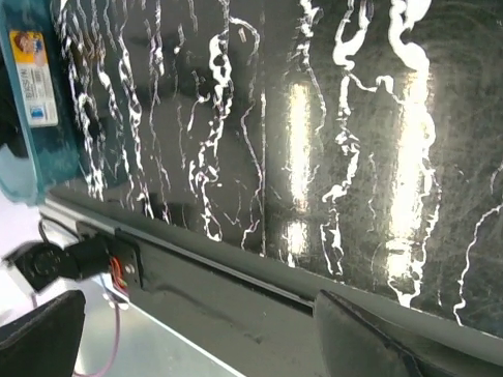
Question: What's the lateral misalignment of the metal rail near (x=209, y=300) relative to the jaws? (in mm) Just the number. Use signs: + is left.
Answer: -11

Question: Moving forward 95 millimeters along where it's aimed, does the hand stay short of the metal rail near (x=209, y=300)?
Answer: Yes.

